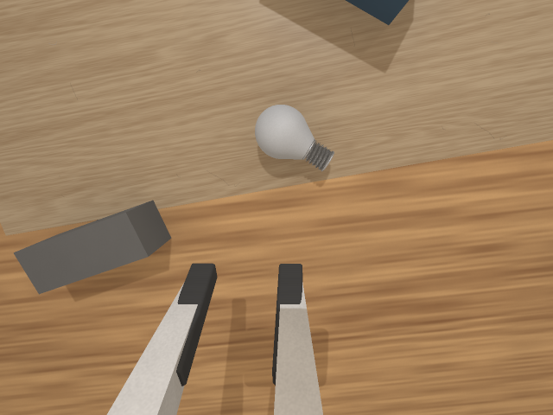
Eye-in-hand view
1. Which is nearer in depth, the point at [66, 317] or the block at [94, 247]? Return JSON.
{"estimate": "block at [94, 247]"}
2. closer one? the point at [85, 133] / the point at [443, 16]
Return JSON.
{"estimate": "point at [443, 16]"}
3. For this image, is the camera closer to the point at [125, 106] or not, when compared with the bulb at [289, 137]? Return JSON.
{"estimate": false}
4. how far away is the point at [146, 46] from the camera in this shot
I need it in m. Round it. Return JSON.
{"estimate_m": 0.18}
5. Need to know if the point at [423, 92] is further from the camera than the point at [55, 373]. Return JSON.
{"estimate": false}
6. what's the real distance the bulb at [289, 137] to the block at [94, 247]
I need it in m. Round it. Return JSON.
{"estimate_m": 0.13}
